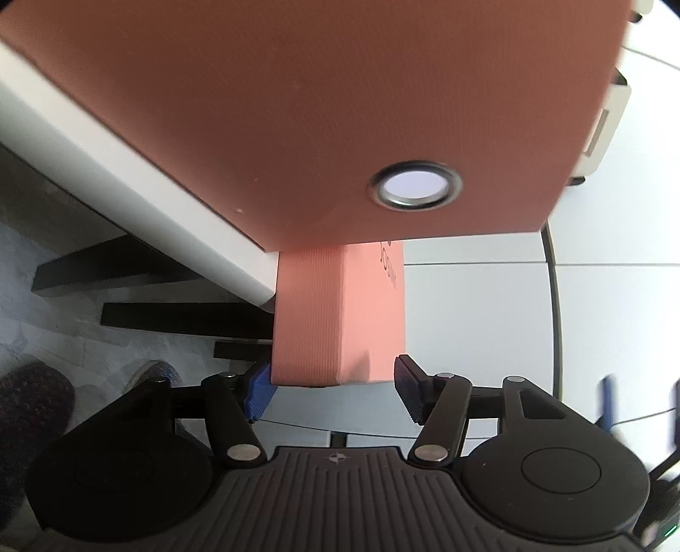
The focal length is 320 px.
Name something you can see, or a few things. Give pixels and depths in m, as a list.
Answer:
- worktop (475, 322): 0.581 m
- salmon box lid (340, 322): 0.128 m

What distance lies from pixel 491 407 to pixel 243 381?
0.273ft

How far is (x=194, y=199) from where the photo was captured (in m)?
0.095

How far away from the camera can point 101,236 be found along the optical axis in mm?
385

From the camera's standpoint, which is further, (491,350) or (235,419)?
(491,350)

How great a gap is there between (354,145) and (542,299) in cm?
63.9

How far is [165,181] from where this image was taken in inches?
3.28

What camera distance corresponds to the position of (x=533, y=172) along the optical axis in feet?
0.242

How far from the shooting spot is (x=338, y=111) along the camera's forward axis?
0.063 meters

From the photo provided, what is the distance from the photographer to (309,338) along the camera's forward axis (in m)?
0.128

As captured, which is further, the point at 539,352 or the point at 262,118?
the point at 539,352

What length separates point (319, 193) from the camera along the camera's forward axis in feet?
0.304

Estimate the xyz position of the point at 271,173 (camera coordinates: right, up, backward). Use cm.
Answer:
(-1.8, 3.1, -8.3)

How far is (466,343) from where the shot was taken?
57.5 cm

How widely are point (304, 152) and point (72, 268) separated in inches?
12.61

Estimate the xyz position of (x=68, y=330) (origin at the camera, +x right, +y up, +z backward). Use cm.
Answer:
(-37.5, -6.4, -32.1)

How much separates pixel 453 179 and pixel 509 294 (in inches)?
23.21
